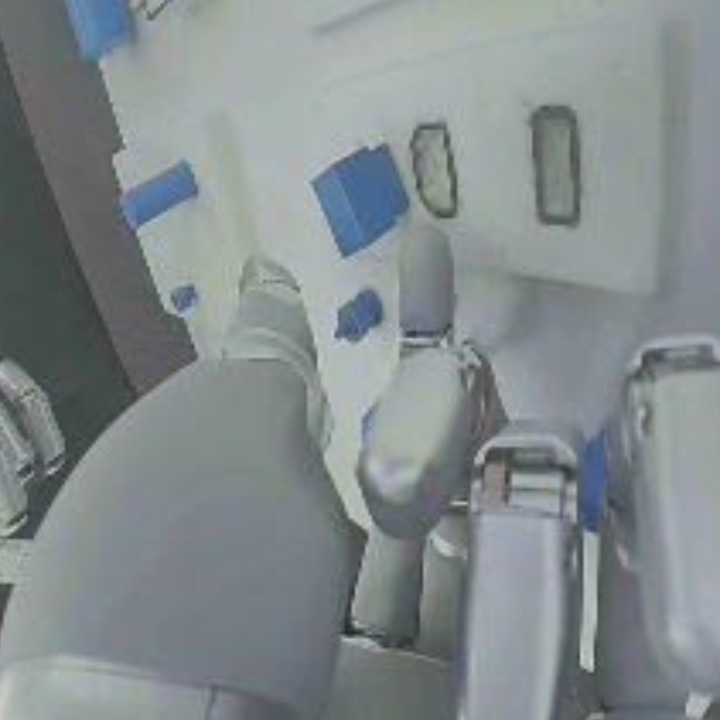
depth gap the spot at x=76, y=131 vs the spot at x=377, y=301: 17.9 centimeters.
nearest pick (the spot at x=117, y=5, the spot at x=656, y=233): The spot at x=656, y=233.
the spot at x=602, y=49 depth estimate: 8.3 centimeters.
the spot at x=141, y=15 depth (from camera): 20.6 centimeters.
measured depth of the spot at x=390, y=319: 18.5 centimeters.
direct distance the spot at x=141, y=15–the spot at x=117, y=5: 1.4 centimeters.
